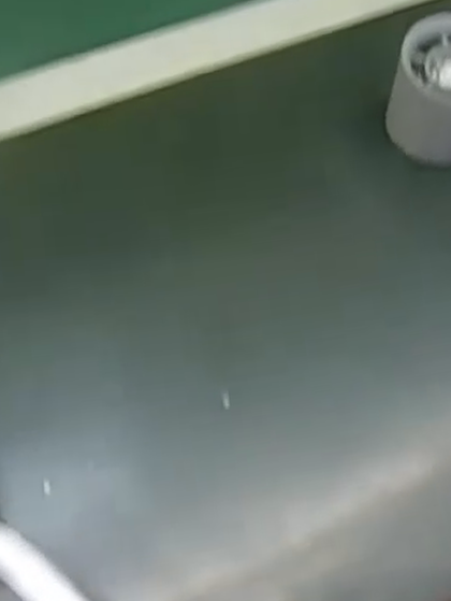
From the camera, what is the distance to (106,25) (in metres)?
0.599

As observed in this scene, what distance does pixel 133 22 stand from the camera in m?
0.604

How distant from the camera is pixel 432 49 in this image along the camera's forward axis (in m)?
0.395

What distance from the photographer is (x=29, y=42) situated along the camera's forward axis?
1.939 ft

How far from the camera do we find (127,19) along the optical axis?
1.979 feet
